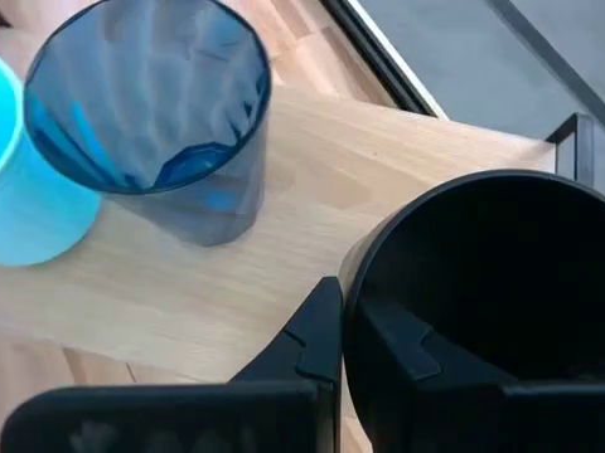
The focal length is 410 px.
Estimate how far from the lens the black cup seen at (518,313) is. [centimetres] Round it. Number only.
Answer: 13
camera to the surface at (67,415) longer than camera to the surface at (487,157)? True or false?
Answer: false
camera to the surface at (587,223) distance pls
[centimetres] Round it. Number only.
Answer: 11
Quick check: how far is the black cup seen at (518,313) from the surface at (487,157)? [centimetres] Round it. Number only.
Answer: 16
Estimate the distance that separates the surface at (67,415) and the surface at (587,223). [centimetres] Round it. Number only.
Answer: 12
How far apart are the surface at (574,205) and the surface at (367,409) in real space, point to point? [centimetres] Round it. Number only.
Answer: 7
